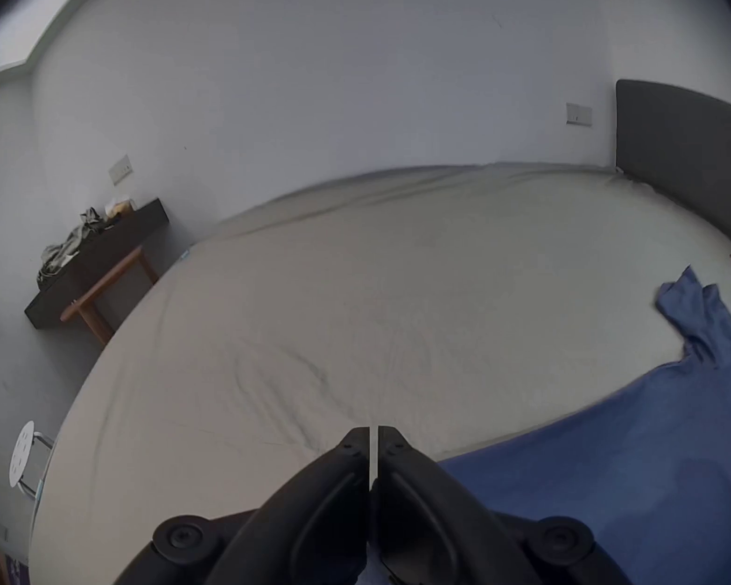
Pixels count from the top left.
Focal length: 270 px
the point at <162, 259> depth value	1196 millimetres
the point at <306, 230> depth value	666 millimetres
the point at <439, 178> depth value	826 millimetres
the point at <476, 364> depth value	254 millimetres
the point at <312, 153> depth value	962 millimetres
